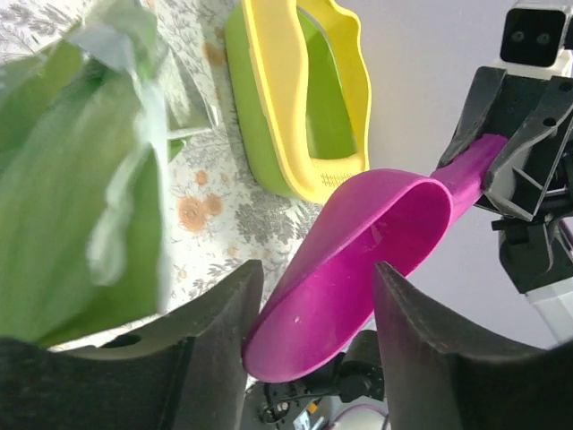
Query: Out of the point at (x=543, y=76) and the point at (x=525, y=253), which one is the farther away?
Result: the point at (x=525, y=253)
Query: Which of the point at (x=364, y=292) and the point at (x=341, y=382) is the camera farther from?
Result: the point at (x=341, y=382)
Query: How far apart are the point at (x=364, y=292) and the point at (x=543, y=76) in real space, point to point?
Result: 23.1 cm
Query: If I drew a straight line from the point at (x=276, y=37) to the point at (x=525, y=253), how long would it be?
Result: 42.4 cm
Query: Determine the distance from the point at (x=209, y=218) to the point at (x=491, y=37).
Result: 59.1 cm
